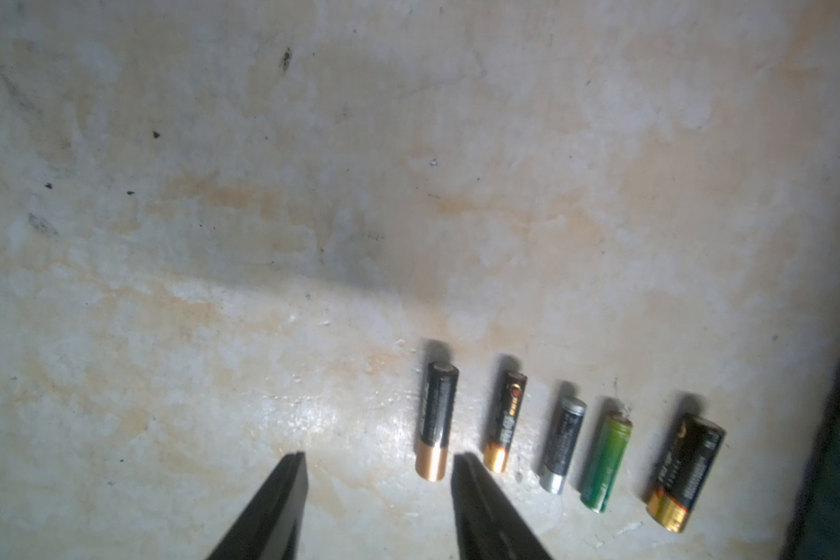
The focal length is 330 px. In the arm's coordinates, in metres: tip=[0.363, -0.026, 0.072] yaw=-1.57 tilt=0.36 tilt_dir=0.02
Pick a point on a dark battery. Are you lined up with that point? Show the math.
Dark battery: at (687, 460)
Going straight down, the gripper lands at: (389, 384)
Error right in the image ≈ 0.132 m
Error up in the image ≈ -0.028 m
Image right, in the arm's axes = (cos(yaw), sin(yaw)) = (cos(-1.57), sin(-1.57)) = (0.001, -1.000)
Image up, in the arm's axes = (-sin(yaw), cos(yaw)) = (1.000, 0.001)
Move = error right × image right + error up × image up = 0.132 × (0.001, -1.000) + (-0.028) × (1.000, 0.001) = (-0.028, -0.132) m
Target = tip + move = (0.363, -0.026) + (-0.028, -0.132) = (0.335, -0.158) m
Length of the move = √((-0.028)² + (-0.132)²) = 0.135 m
Lined up (within 0.02 m)? 0.135 ≥ 0.02, so no
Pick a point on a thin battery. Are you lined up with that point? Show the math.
Thin battery: at (558, 452)
Going straight down, the gripper lands at: (389, 384)
Error right in the image ≈ 0.077 m
Error up in the image ≈ -0.026 m
Image right, in the arm's axes = (cos(yaw), sin(yaw)) = (cos(-1.57), sin(-1.57)) = (0.001, -1.000)
Image up, in the arm's axes = (-sin(yaw), cos(yaw)) = (1.000, 0.001)
Move = error right × image right + error up × image up = 0.077 × (0.001, -1.000) + (-0.026) × (1.000, 0.001) = (-0.026, -0.077) m
Target = tip + move = (0.363, -0.026) + (-0.026, -0.077) = (0.337, -0.103) m
Length of the move = √((-0.026)² + (-0.077)²) = 0.081 m
Lined up (within 0.02 m)? 0.081 ≥ 0.02, so no
